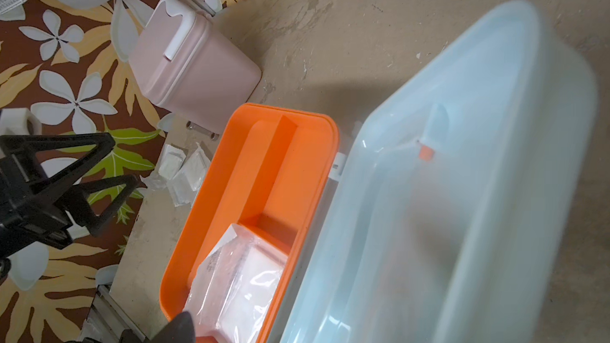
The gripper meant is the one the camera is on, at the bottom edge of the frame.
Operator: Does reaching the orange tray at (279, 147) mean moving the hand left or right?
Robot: With respect to the fingers, the orange tray at (279, 147) is located on the left.
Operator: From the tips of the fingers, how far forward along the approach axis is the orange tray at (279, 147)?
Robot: The along-axis distance from the fingertips to the orange tray at (279, 147) works out to 8.0 inches.
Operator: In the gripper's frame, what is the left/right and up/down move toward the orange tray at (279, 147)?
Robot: To line the gripper up with the orange tray at (279, 147) in its own frame, it should move 1.5 inches left and 1.0 inches down.
